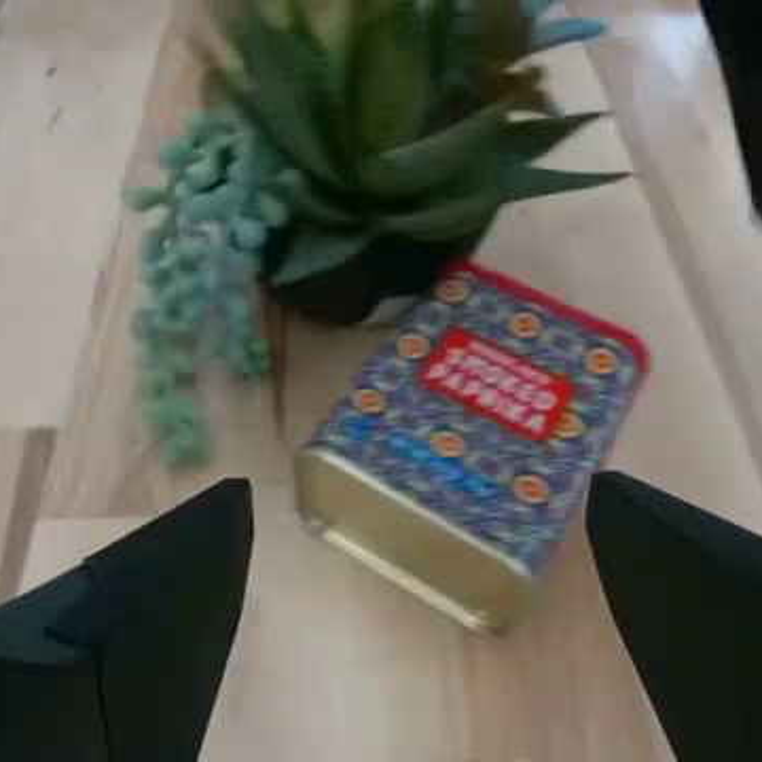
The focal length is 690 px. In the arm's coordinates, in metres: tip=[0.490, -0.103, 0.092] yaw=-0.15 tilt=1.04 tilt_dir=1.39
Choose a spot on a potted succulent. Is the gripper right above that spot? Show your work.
Potted succulent: pixel (350, 214)
Where the gripper would land: (392, 679)
Offset right in the image ≈ -0.014 m
Offset up in the image ≈ 0.101 m
Image right, in the arm's axes = (cos(yaw), sin(yaw)) = (cos(-0.15), sin(-0.15)) = (0.989, -0.149)
Image up, in the arm's axes = (-sin(yaw), cos(yaw)) = (0.149, 0.989)
Move = offset right · image right + offset up · image up = -0.014 · (0.989, -0.149) + 0.101 · (0.149, 0.989) = (0.001, 0.102) m
Target = tip + move = (0.490, -0.103) + (0.001, 0.102) = (0.491, -0.001) m
Distance to move = √(0.001² + 0.102²) = 0.102 m
Lined up (within 0.02 m)? 0.102 ≥ 0.02, so no
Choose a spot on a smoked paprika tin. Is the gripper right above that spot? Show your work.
Smoked paprika tin: pixel (449, 458)
Where the gripper would land: (392, 679)
Offset right in the image ≈ 0.011 m
Offset up in the image ≈ 0.038 m
Image right, in the arm's axes = (cos(yaw), sin(yaw)) = (cos(-0.15), sin(-0.15)) = (0.989, -0.149)
Image up, in the arm's axes = (-sin(yaw), cos(yaw)) = (0.149, 0.989)
Move = offset right · image right + offset up · image up = 0.011 · (0.989, -0.149) + 0.038 · (0.149, 0.989) = (0.017, 0.036) m
Target = tip + move = (0.490, -0.103) + (0.017, 0.036) = (0.507, -0.067) m
Distance to move = √(0.017² + 0.036²) = 0.040 m
Lined up (within 0.02 m)? 0.040 ≥ 0.02, so no
